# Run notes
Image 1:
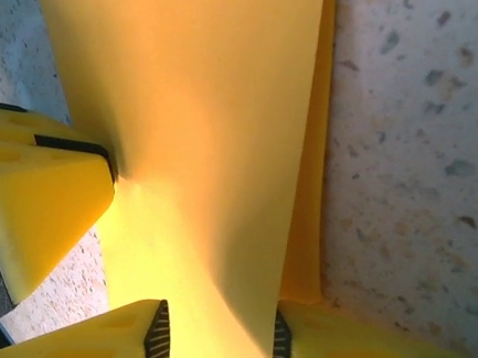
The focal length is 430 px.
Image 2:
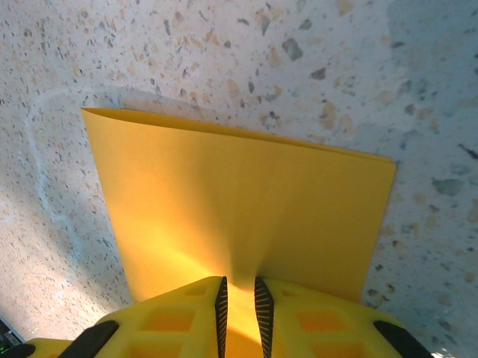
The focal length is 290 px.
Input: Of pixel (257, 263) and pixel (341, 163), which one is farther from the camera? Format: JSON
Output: {"estimate": "pixel (257, 263)"}
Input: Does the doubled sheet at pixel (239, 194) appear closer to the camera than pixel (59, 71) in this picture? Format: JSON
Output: {"estimate": true}
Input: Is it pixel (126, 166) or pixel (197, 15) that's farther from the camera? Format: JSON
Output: {"estimate": "pixel (126, 166)"}
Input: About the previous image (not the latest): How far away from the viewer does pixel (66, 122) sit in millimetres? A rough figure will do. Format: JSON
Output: {"estimate_mm": 146}
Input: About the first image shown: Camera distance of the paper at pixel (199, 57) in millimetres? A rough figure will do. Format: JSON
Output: {"estimate_mm": 89}
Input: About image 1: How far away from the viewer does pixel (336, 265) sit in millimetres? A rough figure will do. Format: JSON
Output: {"estimate_mm": 86}
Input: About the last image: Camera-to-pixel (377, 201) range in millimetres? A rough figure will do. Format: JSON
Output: {"estimate_mm": 62}
